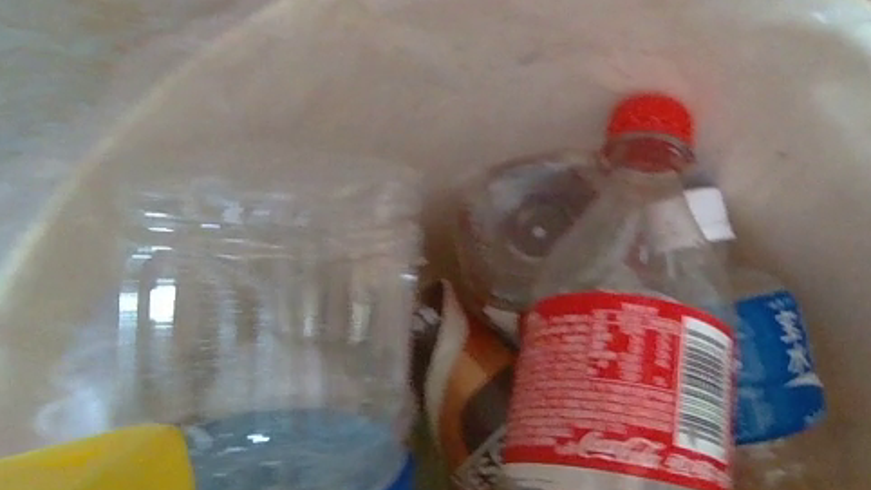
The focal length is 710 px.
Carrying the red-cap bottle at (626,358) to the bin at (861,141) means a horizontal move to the right in the frame.
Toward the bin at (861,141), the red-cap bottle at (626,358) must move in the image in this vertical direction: up.
